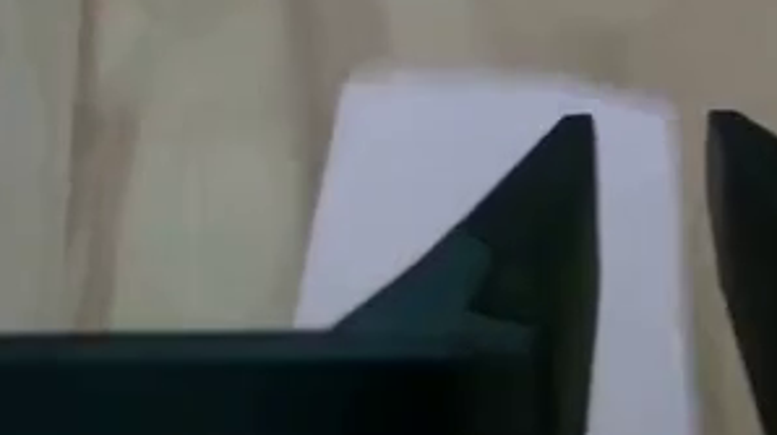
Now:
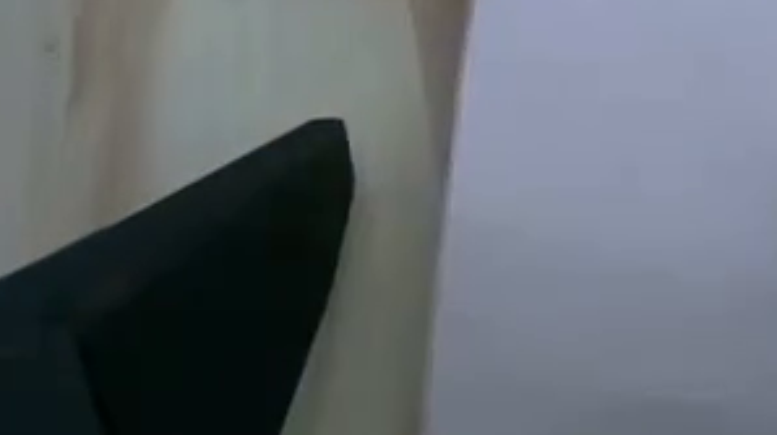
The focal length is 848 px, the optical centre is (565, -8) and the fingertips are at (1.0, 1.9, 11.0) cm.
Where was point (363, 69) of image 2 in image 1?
[262, 218]
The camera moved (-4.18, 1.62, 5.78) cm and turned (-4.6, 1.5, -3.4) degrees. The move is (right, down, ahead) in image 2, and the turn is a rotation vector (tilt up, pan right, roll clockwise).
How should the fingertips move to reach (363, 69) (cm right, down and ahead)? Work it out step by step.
In image 1: (262, 218)
Lens distortion: small
With the camera's turn undone = (262, 218) rotated by (4.6, -1.5, 3.4) degrees = (231, 130)
Parallax in x = 231 − 363 = -132 px
Pixels from centre = 231 − 565 = -334 px
Depth = (focal length × move right − pixels from centre × move ahead) ÷ parallax = (848 × (-4.18) − (-334) × 5.78) ÷ (-132) = (-3544.64 − (-1930.52)) ÷ (-132) = -1614.12 ÷ (-132) = 12.2 cm
Right of the camera = (x − centre x) × depth ÷ focal length = (363 − 565) × 12.2 ÷ 848 = -2.9 cm
Down from the camera = (y − centre y) × depth ÷ focal length = (69 − (-8)) × 12.2 ÷ 848 = 1.1 cm
Offset = (right, down, depth) − fingertips = (-2.9, 1.1, 12.2) − (1.0, 1.9, 11.0) = (-3.9, -0.8, 1.2) cm
Would closing now pinch that exact spot? maybe
